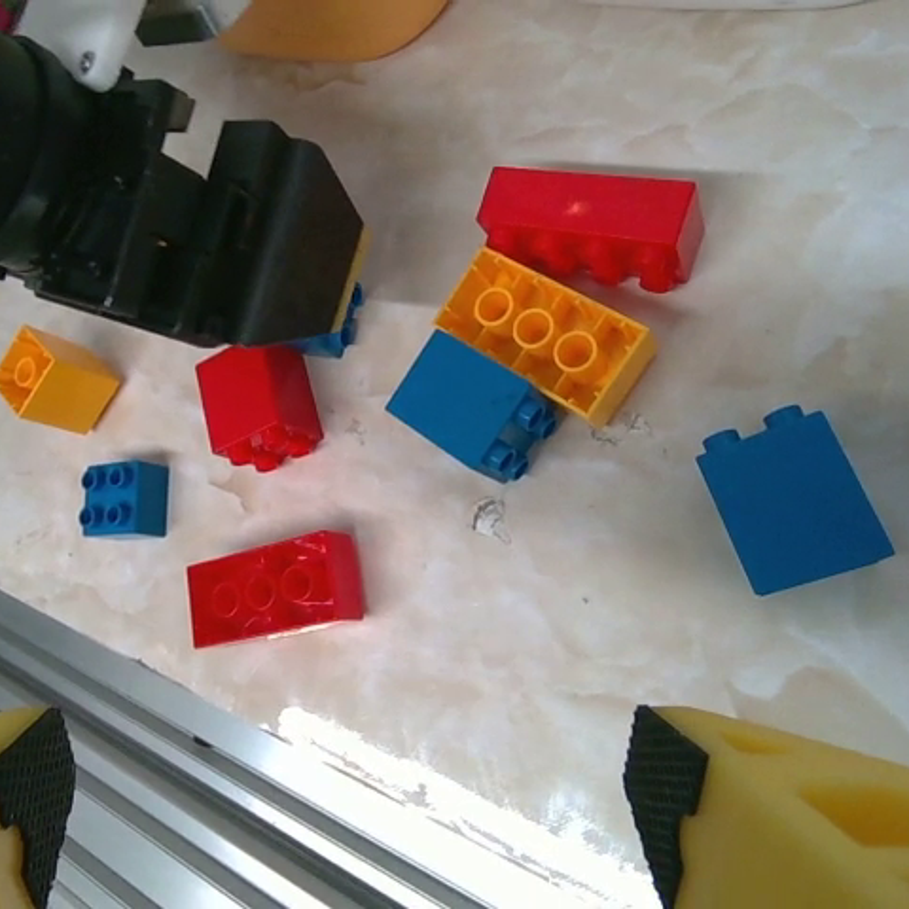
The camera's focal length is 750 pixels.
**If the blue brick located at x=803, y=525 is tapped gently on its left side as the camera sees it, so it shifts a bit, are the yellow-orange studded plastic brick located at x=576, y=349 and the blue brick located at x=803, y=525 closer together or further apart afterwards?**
Further apart

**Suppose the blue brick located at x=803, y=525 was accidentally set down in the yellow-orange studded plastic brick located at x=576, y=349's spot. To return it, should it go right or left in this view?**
Right

